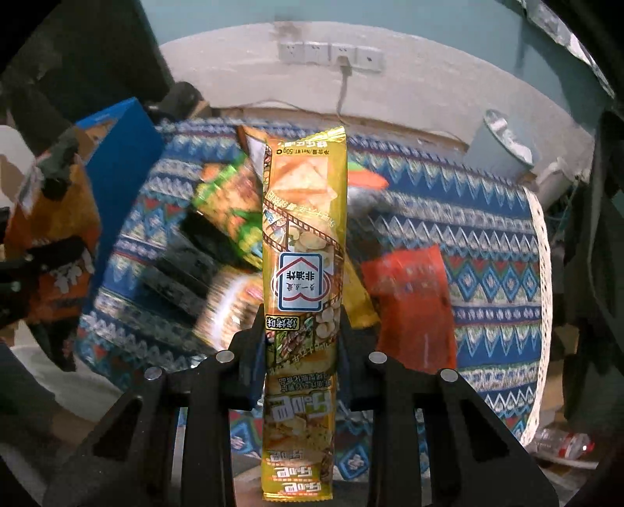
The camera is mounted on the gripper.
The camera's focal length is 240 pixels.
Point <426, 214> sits 11 in from the camera.
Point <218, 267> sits 9 in from the camera.
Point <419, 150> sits 11 in from the camera.
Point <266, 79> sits 28 in from the camera.
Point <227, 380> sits 3 in from the camera.
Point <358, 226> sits 11 in from the camera.
